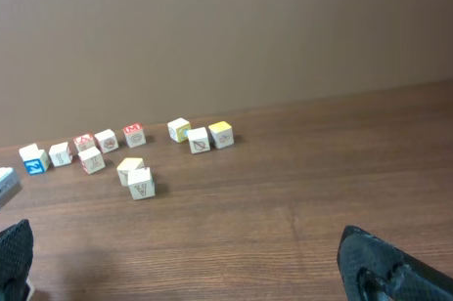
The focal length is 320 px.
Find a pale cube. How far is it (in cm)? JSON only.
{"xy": [140, 177], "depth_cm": 42.6}
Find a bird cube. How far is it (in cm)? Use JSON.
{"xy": [92, 159], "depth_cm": 51.1}
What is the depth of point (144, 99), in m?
0.632
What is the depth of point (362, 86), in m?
0.595
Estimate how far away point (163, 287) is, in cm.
30.0
